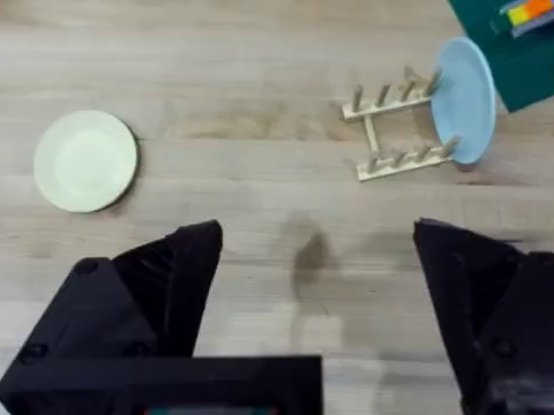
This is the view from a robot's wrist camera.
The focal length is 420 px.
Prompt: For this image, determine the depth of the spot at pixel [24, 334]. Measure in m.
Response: 0.472 metres

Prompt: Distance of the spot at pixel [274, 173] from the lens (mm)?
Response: 456 millimetres

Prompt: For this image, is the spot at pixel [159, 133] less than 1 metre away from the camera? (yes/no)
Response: yes

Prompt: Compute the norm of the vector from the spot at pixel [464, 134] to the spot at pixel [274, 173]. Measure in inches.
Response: 7.7 inches

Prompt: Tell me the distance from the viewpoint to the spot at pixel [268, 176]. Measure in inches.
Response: 18.0 inches

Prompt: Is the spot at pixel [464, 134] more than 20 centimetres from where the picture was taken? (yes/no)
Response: yes

